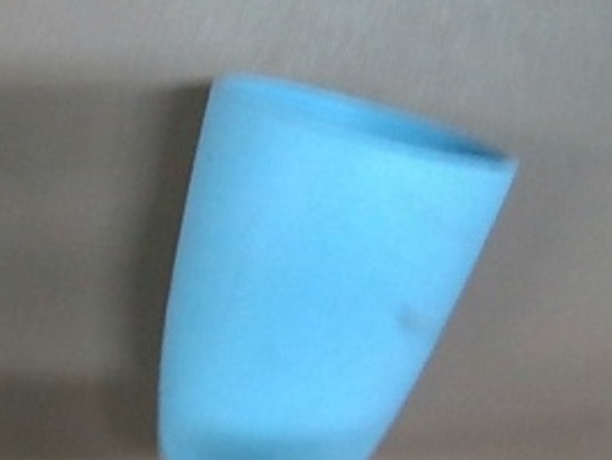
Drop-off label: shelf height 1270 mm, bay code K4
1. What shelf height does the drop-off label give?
1270 mm
2. The cup at pixel (321, 319) is how far from the camera?
209 mm.
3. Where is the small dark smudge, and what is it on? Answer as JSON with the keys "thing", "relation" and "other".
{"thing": "dark smudge", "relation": "on", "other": "blue cup"}
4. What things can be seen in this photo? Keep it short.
A blue cup and a plain grey surface.
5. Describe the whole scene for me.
A light blue cup is tilted to one side in front of a plain grey-brown background. The picture is a bit blurry, the bottom of the cup is cut off by the edge of the photo, and there is a small dark smudge on its side.
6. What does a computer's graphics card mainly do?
It produces the images that are shown on the screen.
